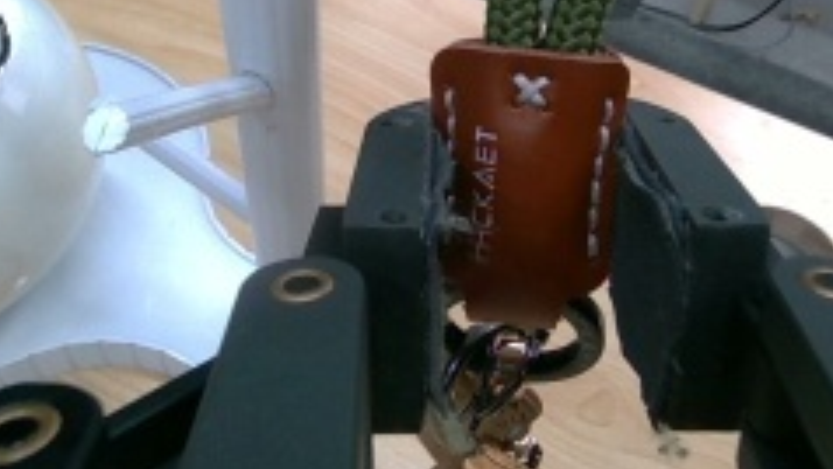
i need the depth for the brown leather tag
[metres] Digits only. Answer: 0.091
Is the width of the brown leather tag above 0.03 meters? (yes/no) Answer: no
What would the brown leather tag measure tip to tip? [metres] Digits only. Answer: 0.035
